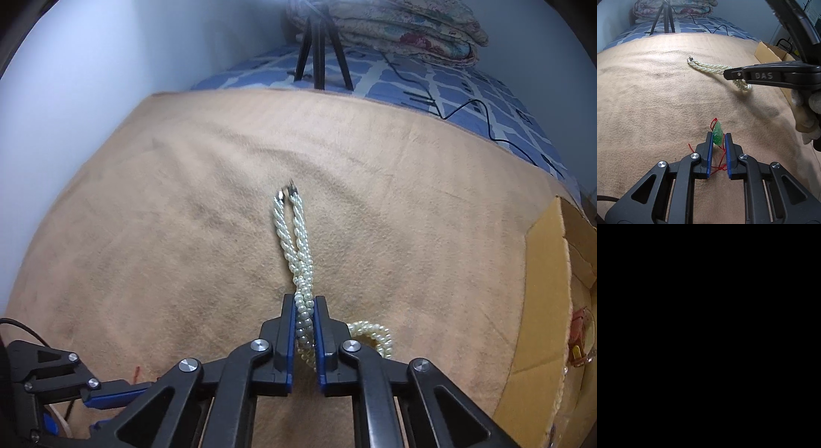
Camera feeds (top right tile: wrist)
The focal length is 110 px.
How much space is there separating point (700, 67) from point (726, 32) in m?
0.467

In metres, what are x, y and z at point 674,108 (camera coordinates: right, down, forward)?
(-0.050, -0.005, 0.149)

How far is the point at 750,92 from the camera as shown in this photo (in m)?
0.197

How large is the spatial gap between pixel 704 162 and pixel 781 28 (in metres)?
2.419

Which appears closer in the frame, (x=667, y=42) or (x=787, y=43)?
(x=667, y=42)

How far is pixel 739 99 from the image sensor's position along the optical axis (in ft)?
0.597

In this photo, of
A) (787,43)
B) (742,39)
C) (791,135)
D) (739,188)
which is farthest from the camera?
(787,43)

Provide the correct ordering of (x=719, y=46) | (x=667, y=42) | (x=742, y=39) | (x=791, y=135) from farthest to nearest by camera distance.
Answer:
1. (x=742, y=39)
2. (x=719, y=46)
3. (x=667, y=42)
4. (x=791, y=135)

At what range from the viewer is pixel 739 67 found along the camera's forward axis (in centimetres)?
14.1

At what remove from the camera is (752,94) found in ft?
0.639

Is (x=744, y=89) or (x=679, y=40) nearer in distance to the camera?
(x=744, y=89)

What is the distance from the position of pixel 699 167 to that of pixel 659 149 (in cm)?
6.9

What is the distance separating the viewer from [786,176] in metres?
0.047

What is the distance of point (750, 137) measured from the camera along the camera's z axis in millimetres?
143

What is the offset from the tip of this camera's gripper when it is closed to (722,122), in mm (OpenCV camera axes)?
(8, -16, 20)

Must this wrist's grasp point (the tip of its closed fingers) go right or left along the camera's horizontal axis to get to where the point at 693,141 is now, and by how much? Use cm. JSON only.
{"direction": "left", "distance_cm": 3.0}

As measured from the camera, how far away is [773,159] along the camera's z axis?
12.8 cm

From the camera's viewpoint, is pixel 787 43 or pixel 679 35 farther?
pixel 787 43

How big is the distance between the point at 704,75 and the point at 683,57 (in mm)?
82

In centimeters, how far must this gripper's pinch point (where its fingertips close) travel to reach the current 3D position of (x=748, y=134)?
4.9

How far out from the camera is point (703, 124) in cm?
14.4

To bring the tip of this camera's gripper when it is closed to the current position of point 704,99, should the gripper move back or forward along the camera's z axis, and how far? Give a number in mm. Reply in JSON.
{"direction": "forward", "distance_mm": 37}

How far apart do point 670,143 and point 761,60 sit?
345mm

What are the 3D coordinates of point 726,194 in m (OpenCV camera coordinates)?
(0.018, 0.098, 0.097)

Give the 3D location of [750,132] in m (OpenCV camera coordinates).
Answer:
(0.061, 0.031, 0.149)

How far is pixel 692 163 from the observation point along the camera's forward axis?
7.3 centimetres

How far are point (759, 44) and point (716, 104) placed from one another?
28.8 centimetres
